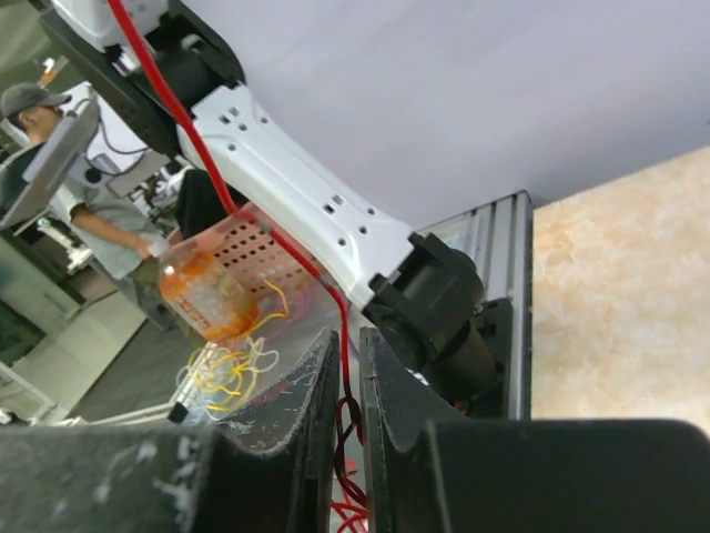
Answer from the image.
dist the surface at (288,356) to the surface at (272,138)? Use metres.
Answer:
Straight line: 0.372m.
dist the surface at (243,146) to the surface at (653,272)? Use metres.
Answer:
Straight line: 0.362m.
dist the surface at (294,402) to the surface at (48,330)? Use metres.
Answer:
Straight line: 5.173m.
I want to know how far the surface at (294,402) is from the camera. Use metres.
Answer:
0.088m or so.
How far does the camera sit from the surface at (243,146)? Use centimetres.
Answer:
Depth: 36.0cm.
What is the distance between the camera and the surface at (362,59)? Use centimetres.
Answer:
Somewhere near 58.9cm.
